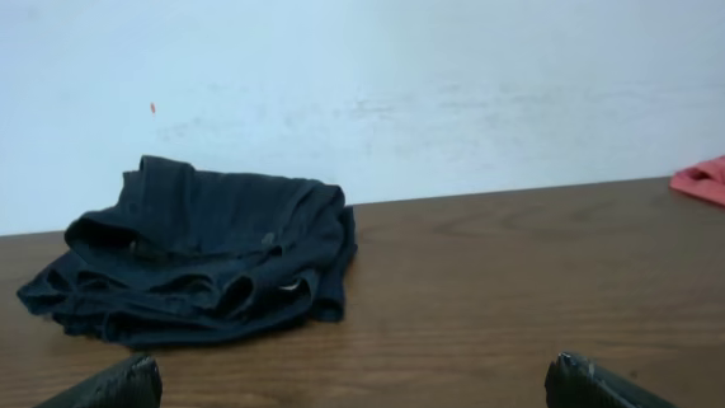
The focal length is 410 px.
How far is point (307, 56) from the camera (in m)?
0.534
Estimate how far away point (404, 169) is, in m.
0.620
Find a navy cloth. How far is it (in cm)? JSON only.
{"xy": [235, 277], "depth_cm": 33.1}
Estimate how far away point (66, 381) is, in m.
0.354
